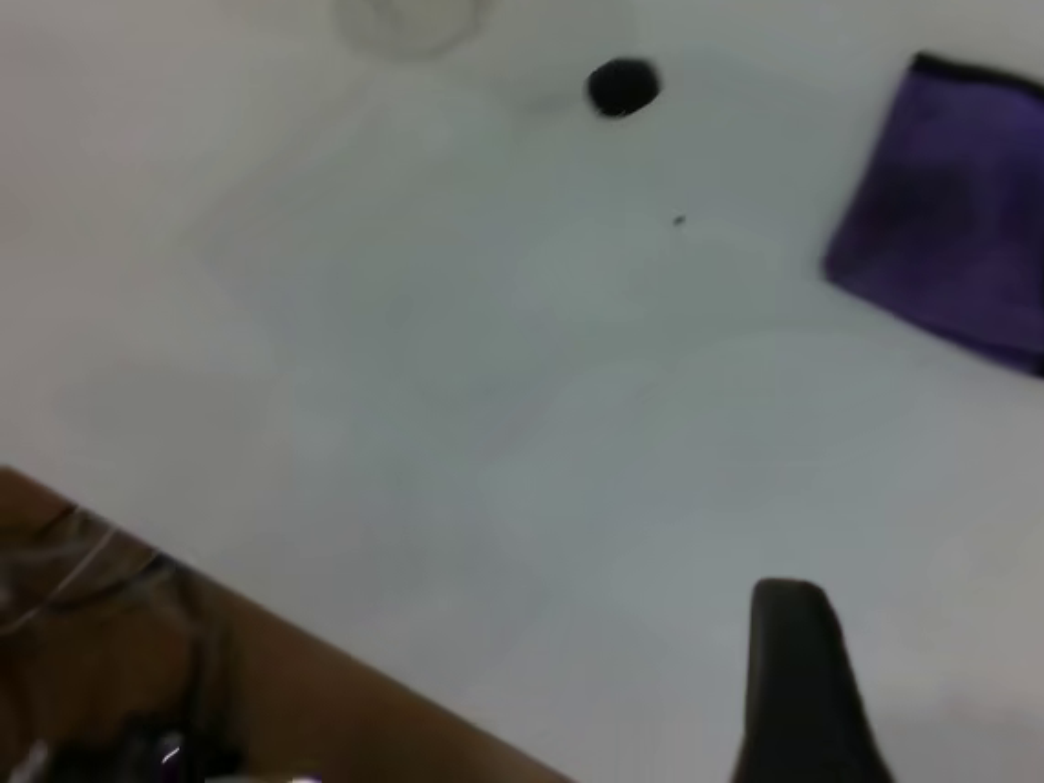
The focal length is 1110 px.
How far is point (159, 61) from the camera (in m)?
0.592
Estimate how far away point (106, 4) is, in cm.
61.0
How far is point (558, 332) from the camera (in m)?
0.508
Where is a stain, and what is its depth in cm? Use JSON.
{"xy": [622, 86], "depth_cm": 54.7}
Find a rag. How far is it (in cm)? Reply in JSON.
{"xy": [968, 235], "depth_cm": 48.3}
